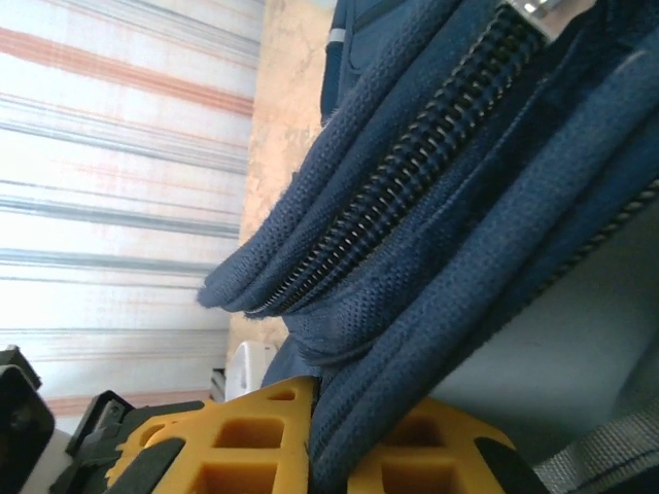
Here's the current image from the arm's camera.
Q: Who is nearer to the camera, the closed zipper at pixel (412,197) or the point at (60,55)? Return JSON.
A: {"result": "closed zipper at pixel (412,197)"}
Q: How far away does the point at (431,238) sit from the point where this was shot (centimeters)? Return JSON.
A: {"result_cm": 6.1}
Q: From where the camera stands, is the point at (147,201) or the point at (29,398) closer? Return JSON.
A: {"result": "point at (29,398)"}
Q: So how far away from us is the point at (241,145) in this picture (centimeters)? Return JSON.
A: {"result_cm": 71.6}
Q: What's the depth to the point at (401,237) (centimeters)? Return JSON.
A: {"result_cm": 6.4}
